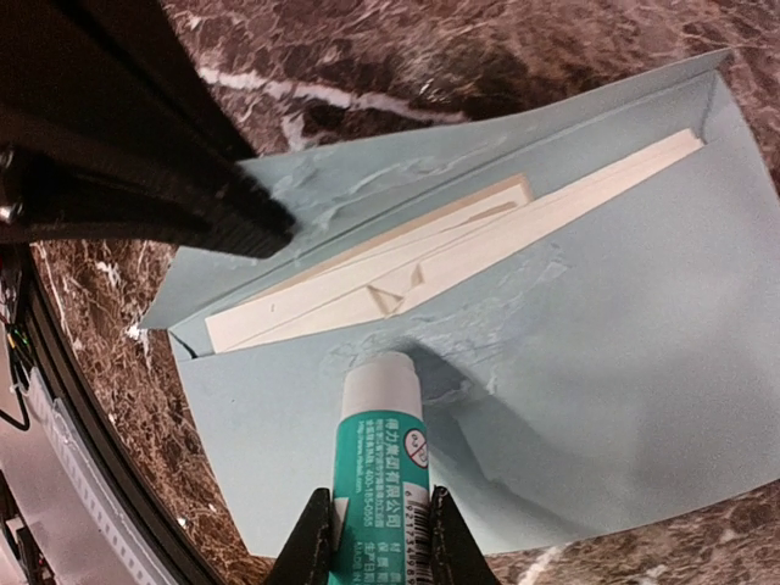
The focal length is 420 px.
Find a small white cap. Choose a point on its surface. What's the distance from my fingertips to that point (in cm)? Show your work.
Where the fingertips would meet: at (380, 505), depth ≈ 9.4 cm
Small white cap: at (383, 384), depth ≈ 10.3 cm
Forward = object depth - fingertip depth = 10.3 - 9.4 = 0.9 cm
Right of the fingertips ≈ 0.1 cm
Down from the fingertips ≈ -2.9 cm
Total distance = √(forward² + right² + down²) = √(0.9² + 0.1² + (-2.9)²) = 3.0 cm
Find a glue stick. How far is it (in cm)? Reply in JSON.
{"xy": [380, 480], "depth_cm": 8.2}
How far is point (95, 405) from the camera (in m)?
0.22
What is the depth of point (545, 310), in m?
0.10
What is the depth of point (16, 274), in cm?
26.0
